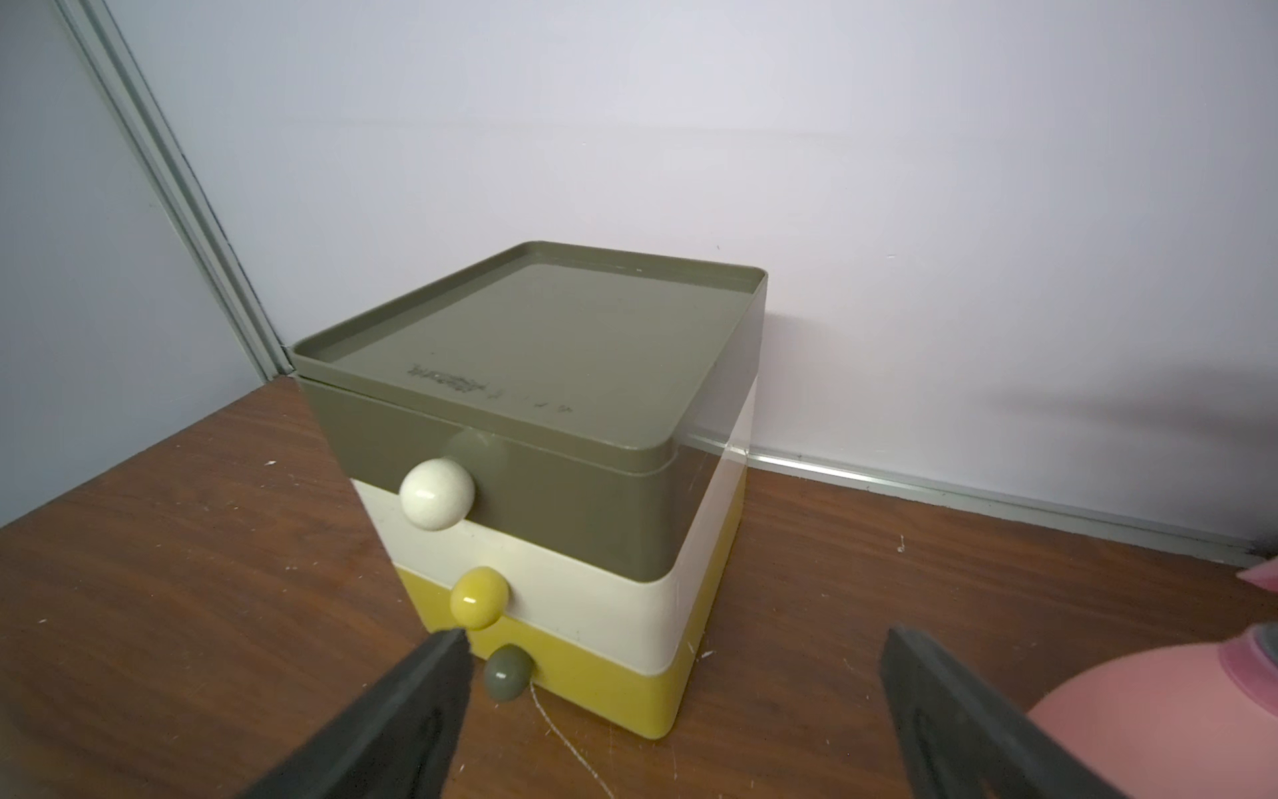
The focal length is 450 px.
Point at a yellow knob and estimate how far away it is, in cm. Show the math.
Location: (481, 592)
Edges: (459, 578), (499, 618)
Span in the image = √((499 − 459)² + (618 − 578)²) = 57 px
Actual span ≈ 2.7 cm
Distance = focal length × actual span / span in the image = 450 × 2.7 / 57 = 21.3 cm
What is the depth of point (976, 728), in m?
0.066
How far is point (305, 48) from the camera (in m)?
0.409
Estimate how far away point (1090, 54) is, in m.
0.274
